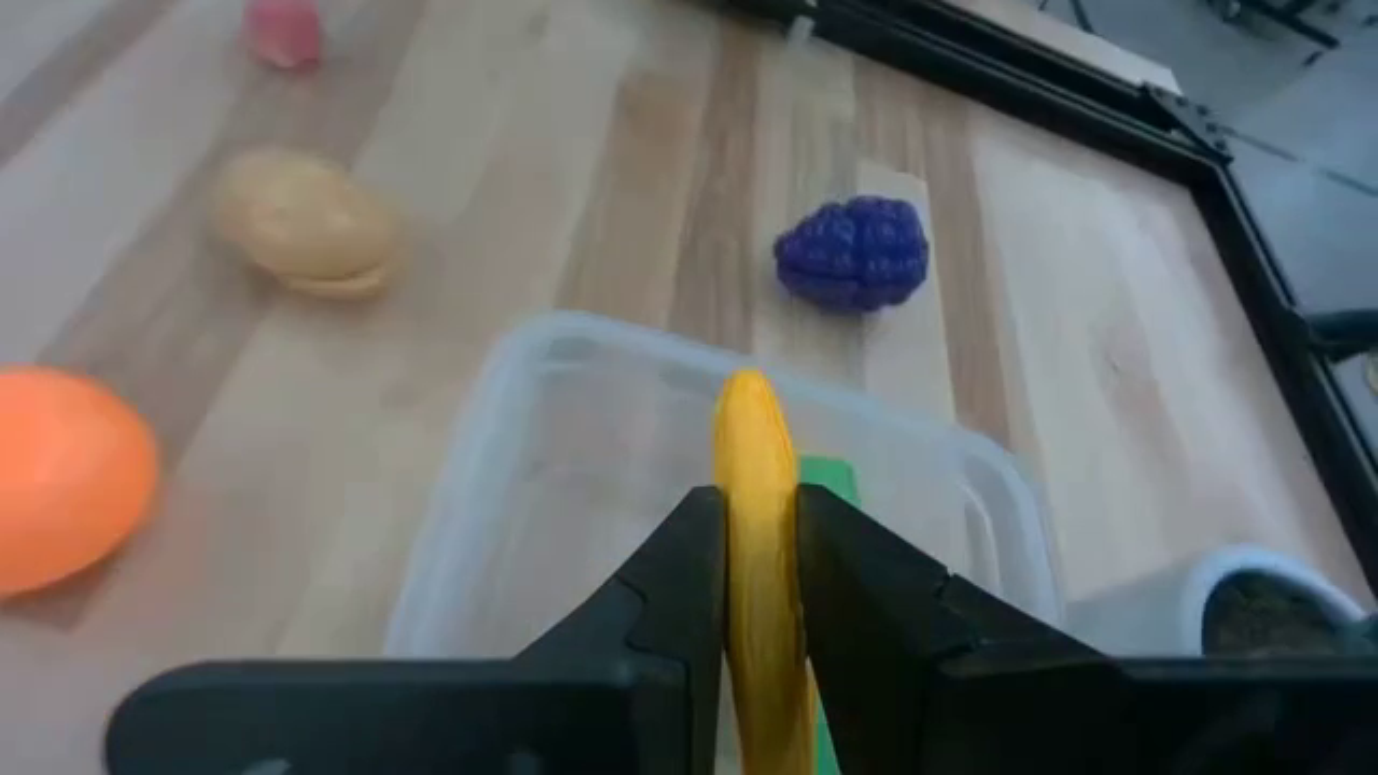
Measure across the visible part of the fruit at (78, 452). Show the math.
Physical size ≈ 4.3 cm
Opposite edges: (78, 377), (78, 569)
Size in pixels = 569 - 377 = 192 px
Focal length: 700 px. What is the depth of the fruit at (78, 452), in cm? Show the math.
Distance = focal length × physical size / size in pixels = 700 × 4.3 / 192 = 15.7 cm
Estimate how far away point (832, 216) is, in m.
0.287
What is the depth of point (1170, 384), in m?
0.369
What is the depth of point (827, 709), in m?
0.087
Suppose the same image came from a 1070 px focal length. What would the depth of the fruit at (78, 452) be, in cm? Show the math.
Distance = focal length × physical size / size in pixels = 1070 × 4.3 / 192 = 24.0 cm
